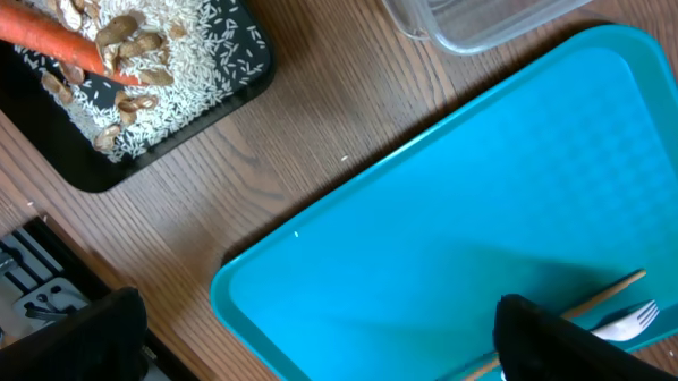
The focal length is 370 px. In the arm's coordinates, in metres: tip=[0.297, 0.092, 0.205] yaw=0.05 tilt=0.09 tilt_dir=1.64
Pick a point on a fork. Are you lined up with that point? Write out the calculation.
Fork: at (626, 328)
Going straight down, the gripper lands at: (321, 125)
Offset right in the image ≈ 0.295 m
Offset up in the image ≈ -0.189 m
Image right, in the arm's axes = (cos(yaw), sin(yaw)) = (cos(0.05), sin(0.05)) = (0.999, 0.050)
Image up, in the arm's axes = (-sin(yaw), cos(yaw)) = (-0.050, 0.999)
Move = offset right × image right + offset up × image up = 0.295 × (0.999, 0.050) + (-0.189) × (-0.050, 0.999) = (0.304, -0.174) m
Target = tip + move = (0.297, 0.092) + (0.304, -0.174) = (0.601, -0.082) m
Length of the move = √(0.304² + (-0.174)²) = 0.350 m
Lined up (within 0.02 m)? 0.350 ≥ 0.02, so no
